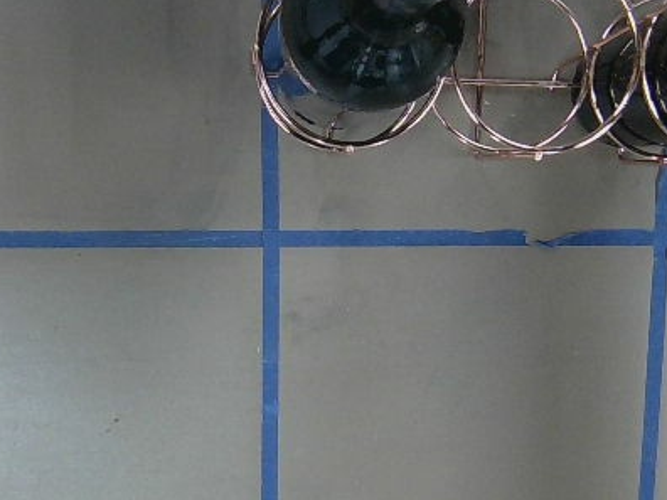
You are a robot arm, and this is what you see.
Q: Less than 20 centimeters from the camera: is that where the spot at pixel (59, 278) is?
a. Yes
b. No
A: b
